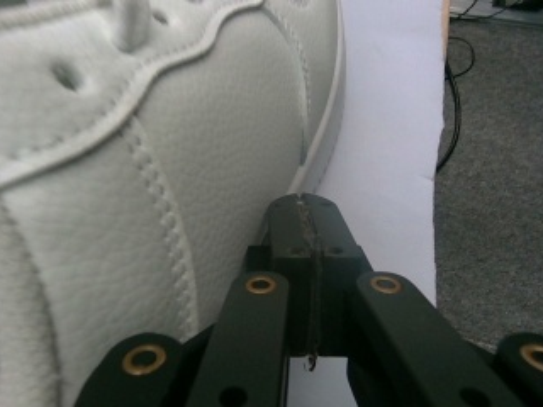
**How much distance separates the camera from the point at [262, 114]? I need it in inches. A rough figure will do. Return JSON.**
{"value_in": 4}

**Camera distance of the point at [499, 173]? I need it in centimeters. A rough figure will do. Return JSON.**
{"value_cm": 86}

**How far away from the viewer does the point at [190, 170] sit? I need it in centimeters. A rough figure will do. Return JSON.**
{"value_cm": 9}

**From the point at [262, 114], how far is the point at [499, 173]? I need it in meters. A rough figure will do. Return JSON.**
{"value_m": 0.93}

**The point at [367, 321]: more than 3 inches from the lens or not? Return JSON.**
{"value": false}

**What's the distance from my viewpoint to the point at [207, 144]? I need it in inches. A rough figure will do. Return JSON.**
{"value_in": 4}

